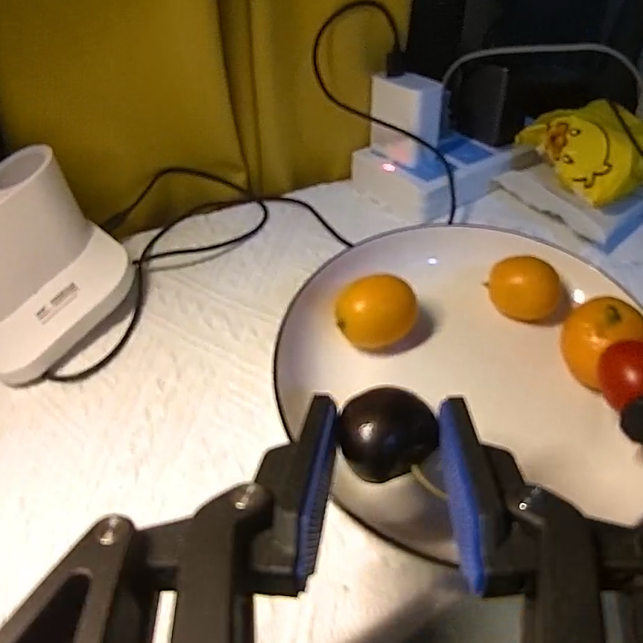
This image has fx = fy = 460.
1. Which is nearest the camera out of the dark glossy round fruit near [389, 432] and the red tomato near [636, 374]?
the dark glossy round fruit
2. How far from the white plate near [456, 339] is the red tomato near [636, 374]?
9.0cm
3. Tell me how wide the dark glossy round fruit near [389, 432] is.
2.6cm
